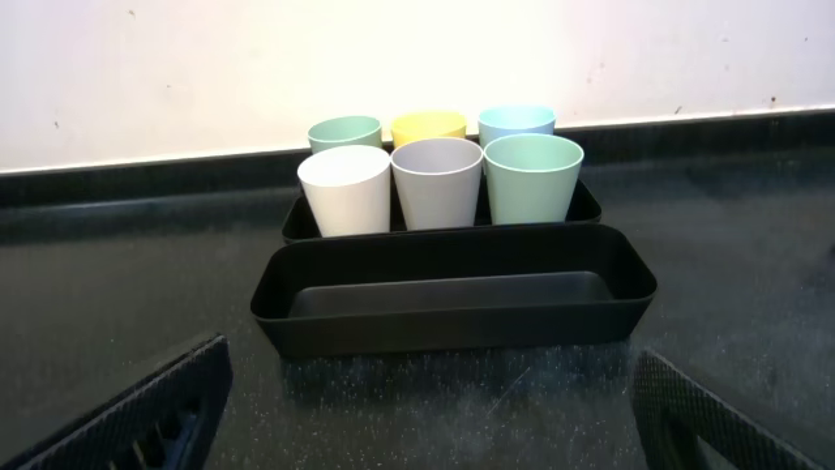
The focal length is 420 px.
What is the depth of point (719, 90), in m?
0.45
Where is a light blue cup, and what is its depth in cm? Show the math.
Location: (505, 119)
Opposite edges: (478, 129), (554, 114)
Size in the image = √((554 - 478)² + (129 - 114)²) = 77 px
Real size ≈ 7.6 cm
Distance = focal length · real size / size in the image = 420 · 7.6 / 77 = 41.5 cm
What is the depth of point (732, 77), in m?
0.44
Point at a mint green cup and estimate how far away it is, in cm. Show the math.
Location: (543, 188)
Opposite edges: (486, 179), (576, 176)
Size in the image = √((576 - 486)² + (179 - 176)²) = 90 px
Real size ≈ 6.5 cm
Distance = focal length · real size / size in the image = 420 · 6.5 / 90 = 30.3 cm
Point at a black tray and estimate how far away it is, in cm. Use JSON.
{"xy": [519, 285], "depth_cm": 32.7}
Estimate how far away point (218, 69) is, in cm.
43.9
